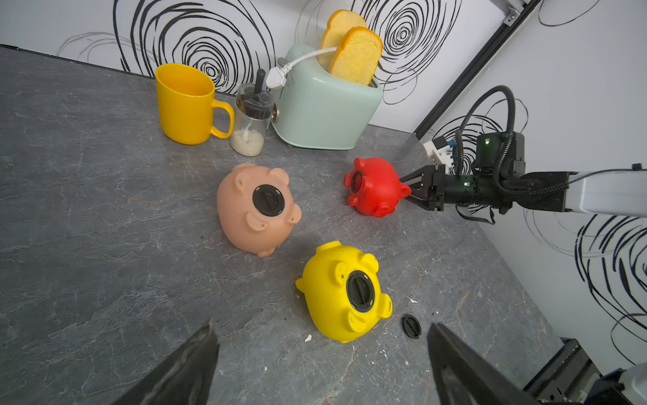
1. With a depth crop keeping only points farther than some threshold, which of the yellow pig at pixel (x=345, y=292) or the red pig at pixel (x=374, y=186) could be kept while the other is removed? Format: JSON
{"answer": "the red pig"}
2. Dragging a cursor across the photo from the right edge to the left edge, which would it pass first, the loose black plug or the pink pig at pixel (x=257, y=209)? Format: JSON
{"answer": "the loose black plug"}
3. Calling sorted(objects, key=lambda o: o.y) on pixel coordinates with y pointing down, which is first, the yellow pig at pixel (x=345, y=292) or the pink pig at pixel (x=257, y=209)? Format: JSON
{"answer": "the pink pig"}
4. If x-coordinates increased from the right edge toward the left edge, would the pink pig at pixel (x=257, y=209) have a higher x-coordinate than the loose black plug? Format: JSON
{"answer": "yes"}
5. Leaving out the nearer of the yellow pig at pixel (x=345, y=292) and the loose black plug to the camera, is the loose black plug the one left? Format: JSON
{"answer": "yes"}
